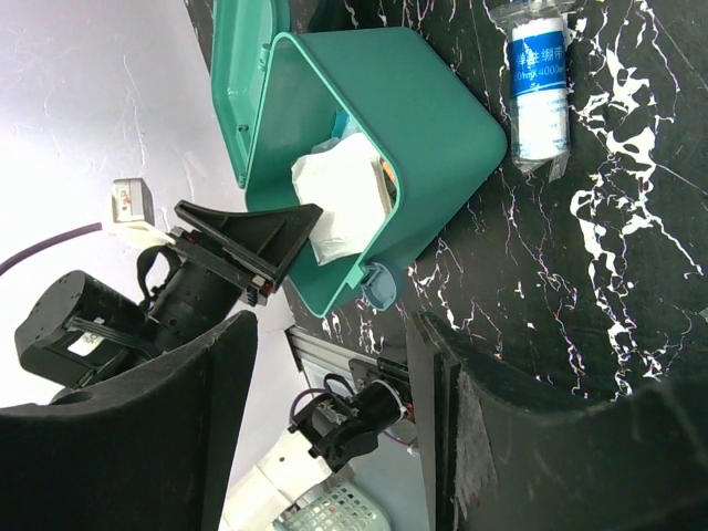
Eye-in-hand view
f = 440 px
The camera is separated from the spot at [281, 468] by 51.3 cm.
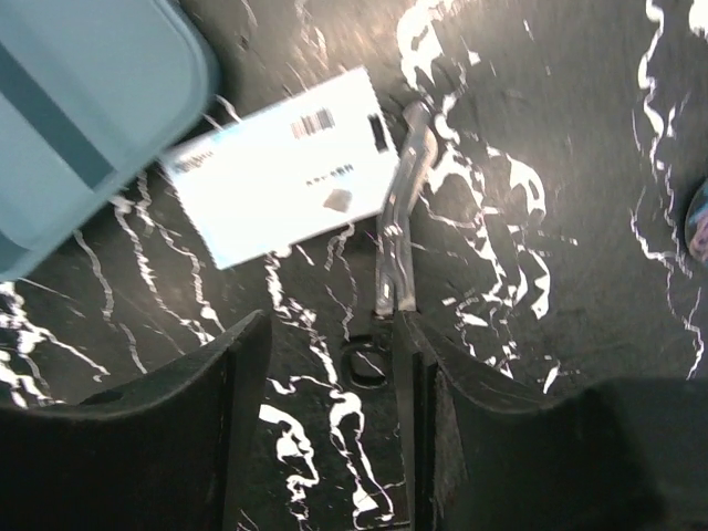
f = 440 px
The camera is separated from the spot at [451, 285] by 21.2 cm.
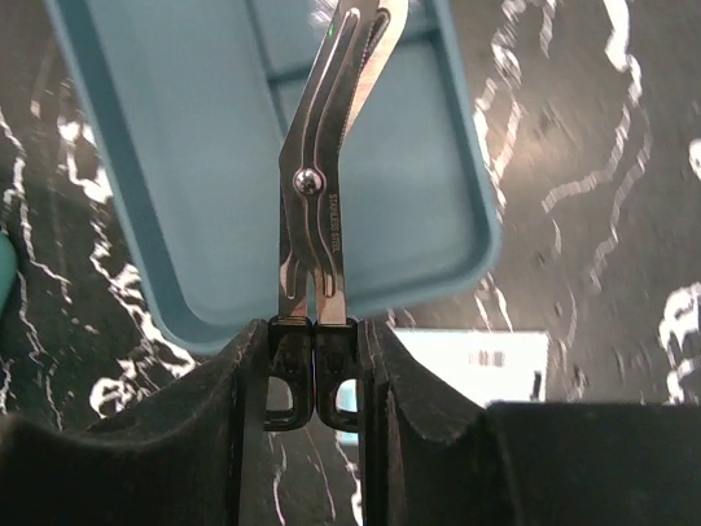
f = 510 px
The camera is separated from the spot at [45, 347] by 26.1 cm.
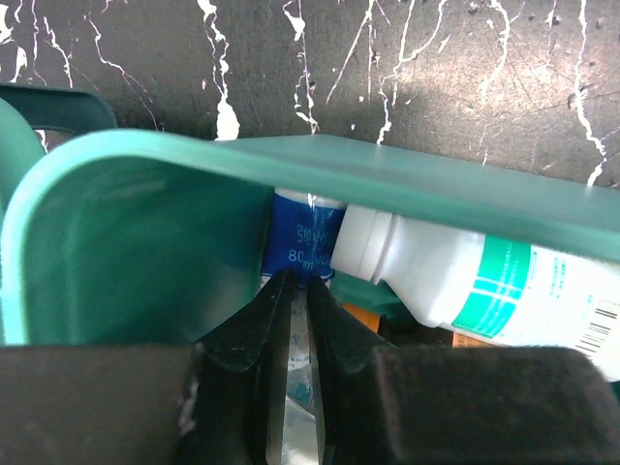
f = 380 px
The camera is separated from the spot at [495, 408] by 3.0 cm.
